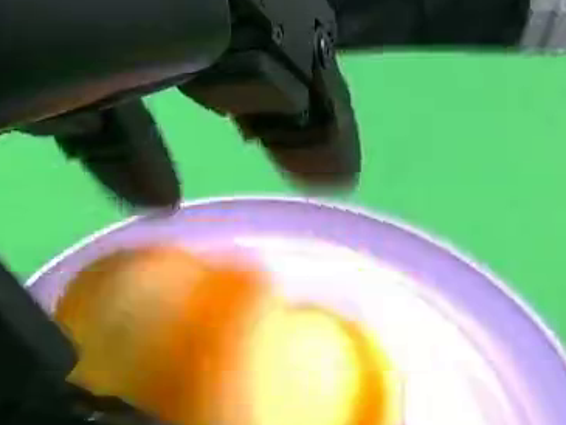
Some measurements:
Query: What's the camera's distance to point (407, 64), in m? Reply in plain English.
Result: Its depth is about 0.484 m.
Query: Camera distance of point (332, 298), in m? Reply in plain English.
Result: The camera is 0.246 m from point (332, 298).
Query: Relative to the camera, is point (534, 362) nearer than point (428, 186)?
Result: Yep
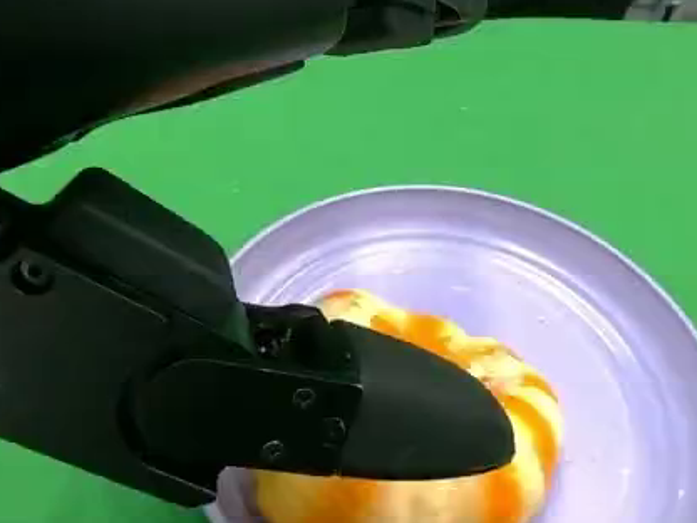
Query: What's the camera's distance to point (659, 86), in m? Reply in plain English.
Result: Its depth is about 0.452 m.
Query: Camera distance of point (310, 517), in m? Reply in plain English.
Result: The camera is 0.180 m from point (310, 517).
Query: Relative to the camera, is point (557, 495) nearer than point (32, 200)?
Result: Yep
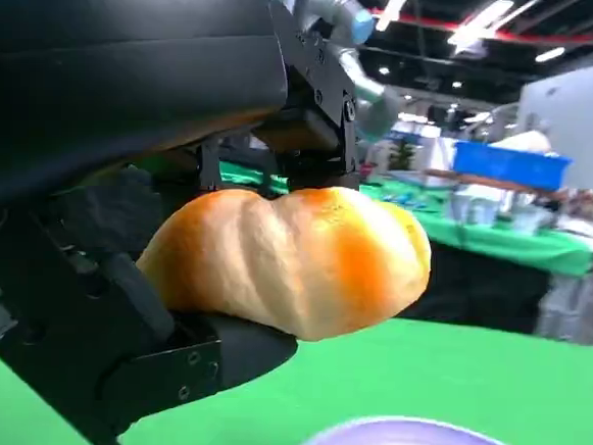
Query: What's the camera's distance to point (580, 47), in m? Reply in plain English.
Result: Its depth is about 5.017 m.
Query: Camera distance of point (476, 427), in m? Reply in plain English.
Result: The camera is 0.307 m from point (476, 427).
Query: Relative to the camera, is point (472, 404) nearer than point (522, 355)?
Result: Yep
